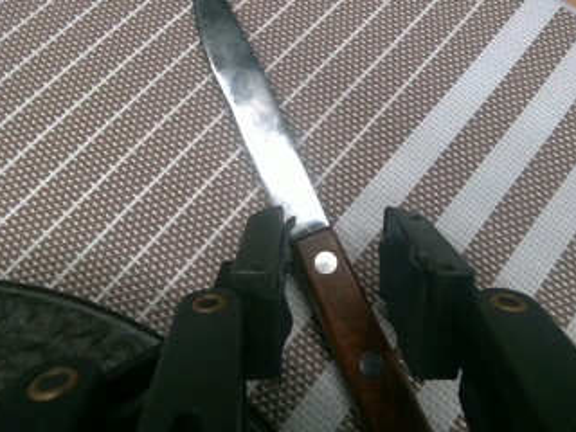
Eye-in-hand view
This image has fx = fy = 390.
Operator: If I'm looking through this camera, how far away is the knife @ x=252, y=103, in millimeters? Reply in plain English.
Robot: The camera is separated from the knife @ x=252, y=103 by 121 mm.
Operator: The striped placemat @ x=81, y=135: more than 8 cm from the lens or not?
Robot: Yes.
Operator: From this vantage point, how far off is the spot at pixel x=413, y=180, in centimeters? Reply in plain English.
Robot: The distance from the camera to the spot at pixel x=413, y=180 is 12.0 cm.
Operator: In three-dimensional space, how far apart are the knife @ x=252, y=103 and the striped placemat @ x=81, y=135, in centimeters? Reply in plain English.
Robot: Going straight from the knife @ x=252, y=103 to the striped placemat @ x=81, y=135 covers 5.5 cm.
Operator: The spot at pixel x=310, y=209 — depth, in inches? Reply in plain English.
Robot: From where the picture was taken, the spot at pixel x=310, y=209 is about 4.2 in away.
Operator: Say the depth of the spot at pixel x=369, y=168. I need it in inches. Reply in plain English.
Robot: The distance between the lens and the spot at pixel x=369, y=168 is 4.8 in.
